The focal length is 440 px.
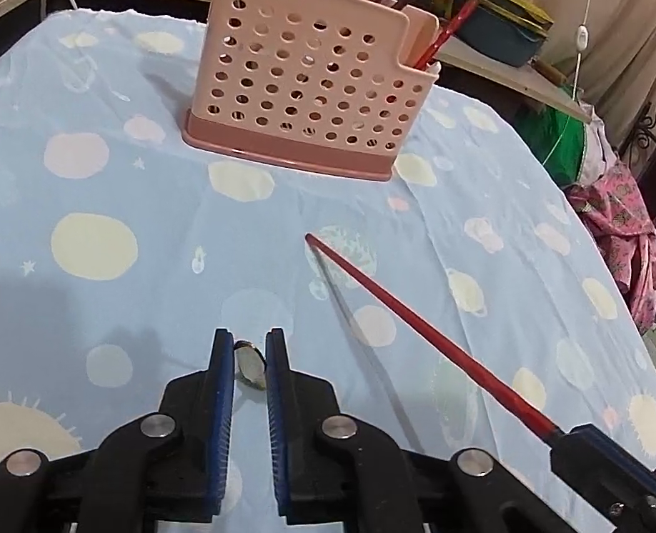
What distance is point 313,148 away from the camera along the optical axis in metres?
0.344

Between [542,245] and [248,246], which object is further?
[542,245]

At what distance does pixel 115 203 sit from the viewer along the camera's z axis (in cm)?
25.5

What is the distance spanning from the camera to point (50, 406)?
0.166m

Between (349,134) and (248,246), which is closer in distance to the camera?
(248,246)

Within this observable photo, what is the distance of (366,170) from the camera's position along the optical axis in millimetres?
375

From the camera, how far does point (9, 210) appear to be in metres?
0.219

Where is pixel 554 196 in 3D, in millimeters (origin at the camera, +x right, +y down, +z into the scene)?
(293, -81, 505)

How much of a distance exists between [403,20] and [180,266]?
22.7 centimetres

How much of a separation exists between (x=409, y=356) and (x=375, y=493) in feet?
0.656

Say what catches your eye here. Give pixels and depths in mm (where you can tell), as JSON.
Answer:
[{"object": "holder", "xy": [309, 84], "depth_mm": 300}, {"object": "small gold flower-headed spoon", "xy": [249, 371], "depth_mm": 218}, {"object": "chopstick", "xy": [427, 326]}]

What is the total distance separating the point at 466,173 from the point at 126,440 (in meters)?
0.440

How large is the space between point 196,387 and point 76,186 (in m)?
0.220

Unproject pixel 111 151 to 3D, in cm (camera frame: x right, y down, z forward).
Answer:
(-15.5, -8.2, 28.1)

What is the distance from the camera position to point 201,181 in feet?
0.967

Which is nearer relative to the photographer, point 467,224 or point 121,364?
point 121,364

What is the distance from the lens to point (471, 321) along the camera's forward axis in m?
0.299

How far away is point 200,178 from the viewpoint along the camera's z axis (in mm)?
295
